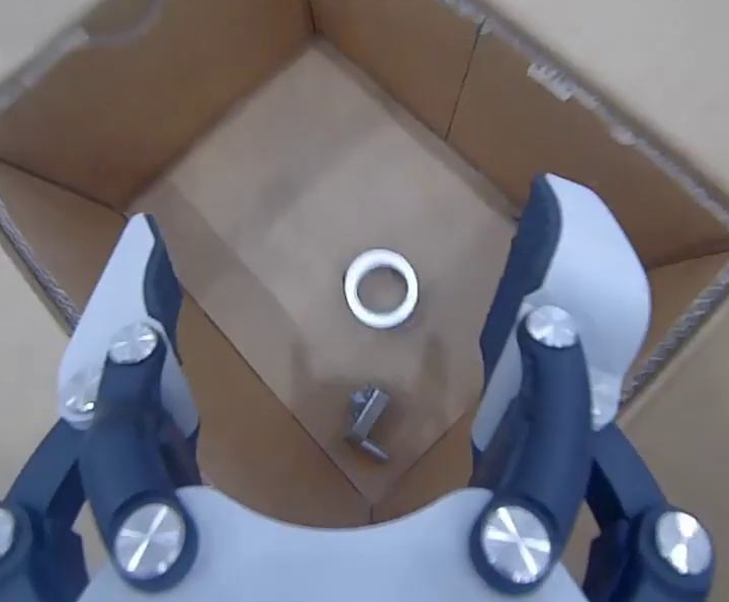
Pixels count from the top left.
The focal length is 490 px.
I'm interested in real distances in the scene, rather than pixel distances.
How much is the distance from the spot at (59, 207) to the spot at (663, 303)? No need to be exact.
about 33 cm
In this image, which is closer: the spot at (706, 393) or the spot at (59, 207)?
the spot at (706, 393)
How much farther from the viewer is the spot at (354, 396) than the spot at (668, 180)? No need to be exact.
about 15 cm
Tell me if the spot at (245, 369) is farther away than the spot at (663, 303).
yes
